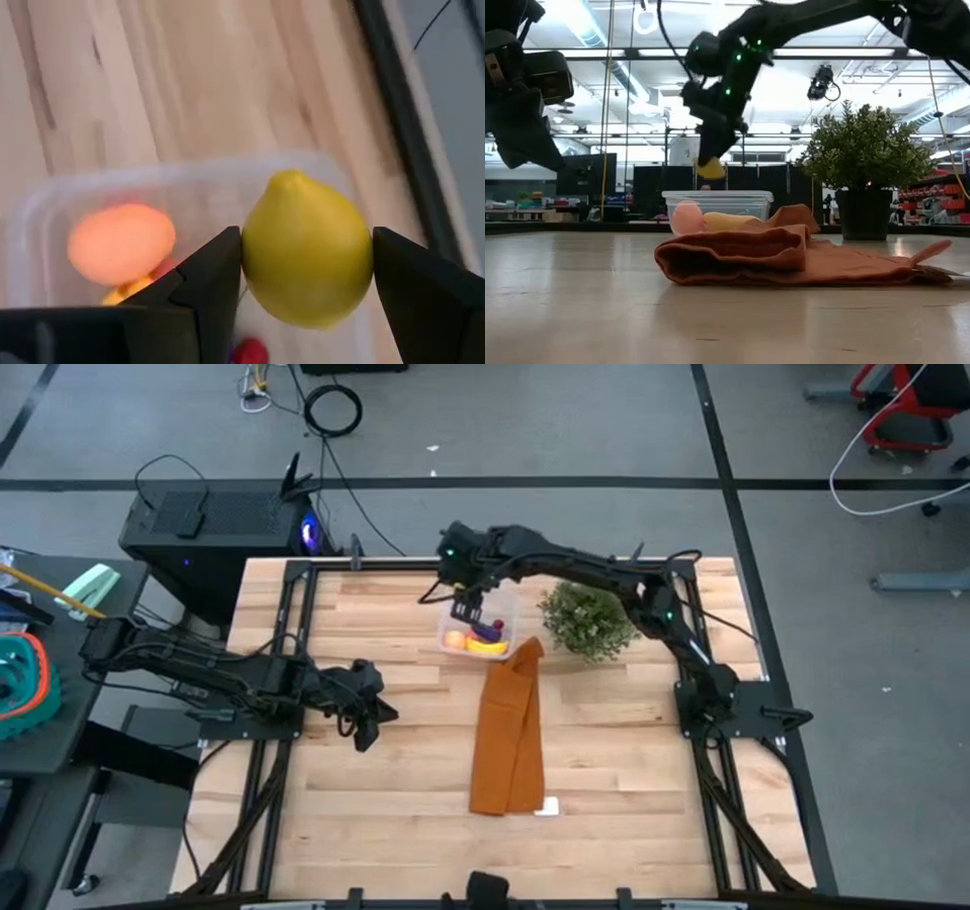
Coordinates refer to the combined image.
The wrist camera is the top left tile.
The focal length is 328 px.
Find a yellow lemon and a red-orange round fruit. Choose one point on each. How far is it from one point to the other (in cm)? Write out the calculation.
Yellow lemon: pixel (306, 218), depth ~ 9.6 cm
Red-orange round fruit: pixel (121, 243), depth ~ 18.4 cm
Offset across the image ~ 10.1 cm
Depth offset = 18.4 - 9.6 = 8.8 cm
Straight-line distance = sqrt(offset across the image**2 + depth offset**2) = sqrt(10.1**2 + 8.8**2) = 13.4 cm
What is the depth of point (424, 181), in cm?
26.9
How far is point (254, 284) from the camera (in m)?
0.104
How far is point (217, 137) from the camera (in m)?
0.250
